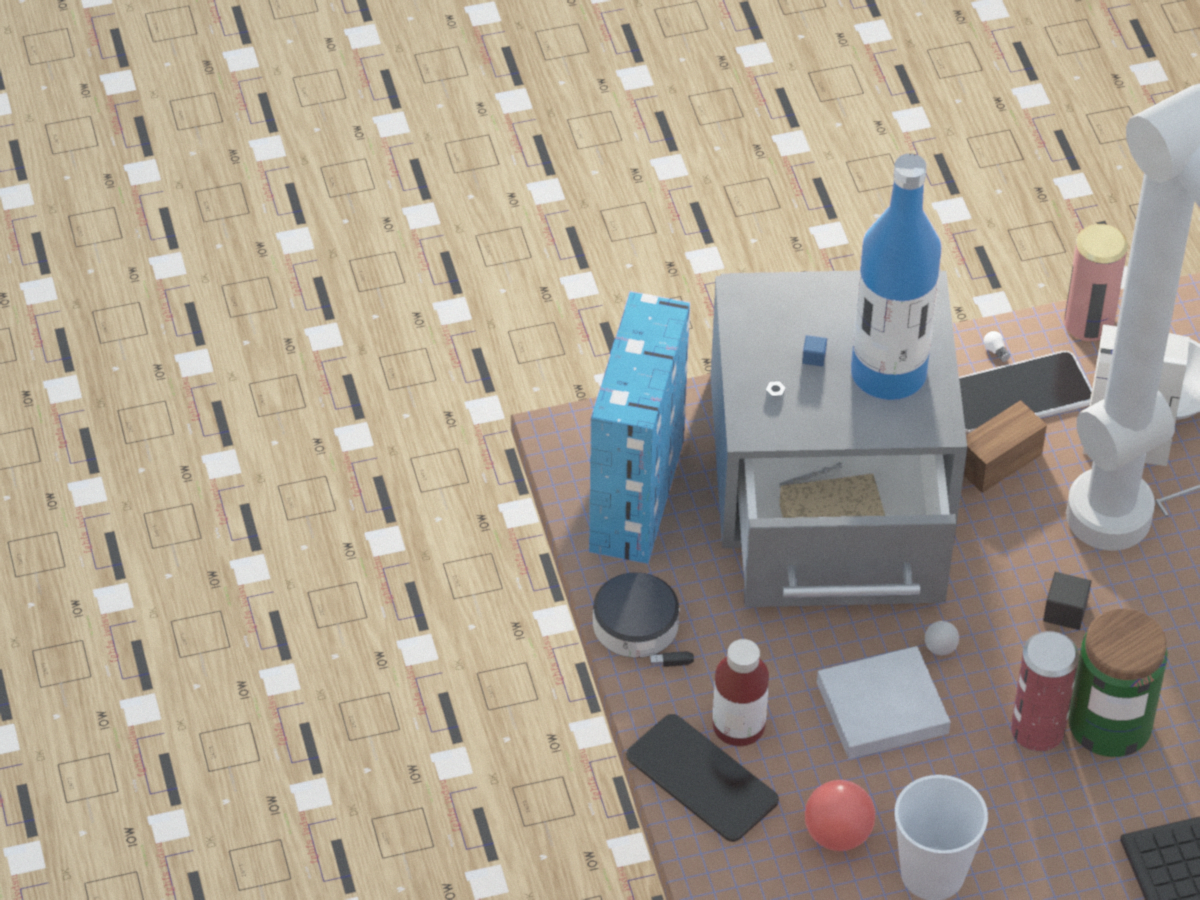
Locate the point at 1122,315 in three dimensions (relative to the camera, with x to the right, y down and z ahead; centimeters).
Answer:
(49.6, -12.8, 371.7)

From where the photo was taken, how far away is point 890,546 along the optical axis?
3.82 meters

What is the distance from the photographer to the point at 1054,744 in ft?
12.45

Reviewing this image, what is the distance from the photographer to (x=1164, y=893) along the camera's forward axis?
368.4 centimetres

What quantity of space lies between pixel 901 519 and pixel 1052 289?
1.27m

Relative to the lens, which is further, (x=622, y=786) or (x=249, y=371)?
(x=249, y=371)

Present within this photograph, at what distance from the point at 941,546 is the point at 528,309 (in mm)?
1261

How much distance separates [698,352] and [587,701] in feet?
1.81

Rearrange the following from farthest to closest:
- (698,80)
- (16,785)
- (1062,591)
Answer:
(698,80) > (16,785) > (1062,591)

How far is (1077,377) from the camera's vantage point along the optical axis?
4083 millimetres

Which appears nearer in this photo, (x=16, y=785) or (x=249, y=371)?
(x=16, y=785)

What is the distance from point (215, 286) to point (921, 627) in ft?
4.66

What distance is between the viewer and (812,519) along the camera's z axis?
12.450ft

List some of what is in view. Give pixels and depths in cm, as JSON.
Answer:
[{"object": "ball", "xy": [839, 815], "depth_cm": 368.2}, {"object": "block", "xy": [1003, 446], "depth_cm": 397.4}]

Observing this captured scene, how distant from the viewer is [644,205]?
5.09 metres

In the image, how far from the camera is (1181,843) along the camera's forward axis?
372.2cm

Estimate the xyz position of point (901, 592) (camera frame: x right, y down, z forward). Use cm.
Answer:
(29.4, 13.9, 382.0)

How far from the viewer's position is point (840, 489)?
3941mm
